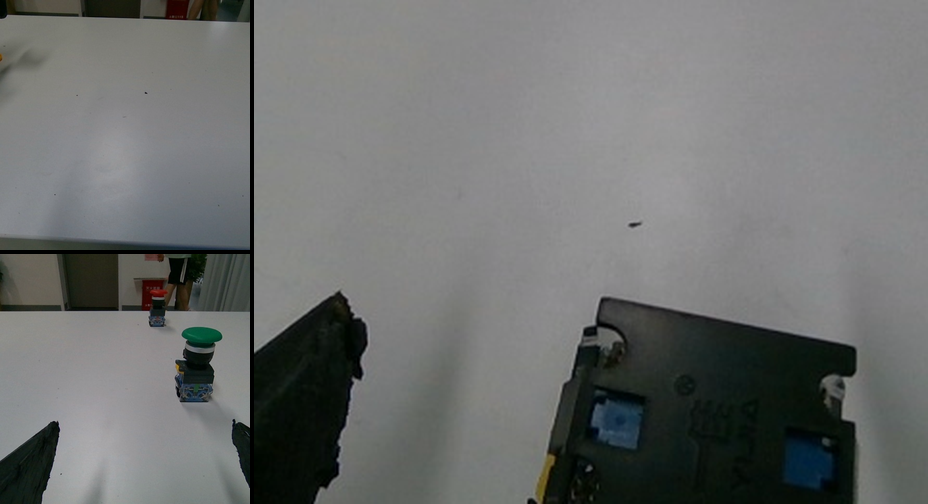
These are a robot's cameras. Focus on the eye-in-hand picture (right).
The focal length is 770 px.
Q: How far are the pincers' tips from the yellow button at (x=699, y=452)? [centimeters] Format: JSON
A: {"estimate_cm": 1.9}
